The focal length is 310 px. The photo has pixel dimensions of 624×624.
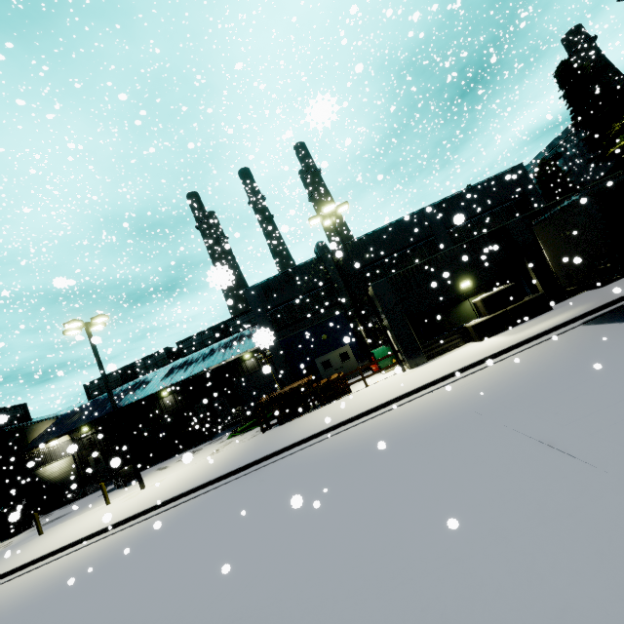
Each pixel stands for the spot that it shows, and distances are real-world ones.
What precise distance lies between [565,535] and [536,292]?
1629cm

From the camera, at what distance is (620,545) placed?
320 cm

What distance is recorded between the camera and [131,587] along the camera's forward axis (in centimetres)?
703

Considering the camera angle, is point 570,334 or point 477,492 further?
point 570,334

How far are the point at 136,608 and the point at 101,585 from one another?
277cm

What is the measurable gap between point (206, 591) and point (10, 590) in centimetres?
1090

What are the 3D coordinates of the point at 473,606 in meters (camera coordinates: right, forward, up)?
(1.67, 3.24, -3.06)

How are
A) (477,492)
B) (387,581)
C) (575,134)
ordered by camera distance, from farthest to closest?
1. (575,134)
2. (477,492)
3. (387,581)

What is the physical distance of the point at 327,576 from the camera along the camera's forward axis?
461 cm

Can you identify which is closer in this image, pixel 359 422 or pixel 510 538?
pixel 510 538

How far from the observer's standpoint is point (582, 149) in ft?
131

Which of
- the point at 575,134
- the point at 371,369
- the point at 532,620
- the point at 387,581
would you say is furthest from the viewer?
the point at 575,134

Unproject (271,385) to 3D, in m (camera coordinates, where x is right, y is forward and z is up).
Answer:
(-4.20, 32.41, -7.65)

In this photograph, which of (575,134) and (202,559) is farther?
(575,134)

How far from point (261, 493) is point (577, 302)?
51.8ft

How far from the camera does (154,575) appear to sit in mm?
7074

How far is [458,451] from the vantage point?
649cm

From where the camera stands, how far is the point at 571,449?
496 cm

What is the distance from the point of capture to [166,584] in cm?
646

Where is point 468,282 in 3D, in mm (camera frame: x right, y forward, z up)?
(8393, 16734, 1595)

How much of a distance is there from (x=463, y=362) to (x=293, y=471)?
8.03 meters

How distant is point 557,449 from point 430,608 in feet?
11.1

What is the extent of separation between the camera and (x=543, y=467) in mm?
4879
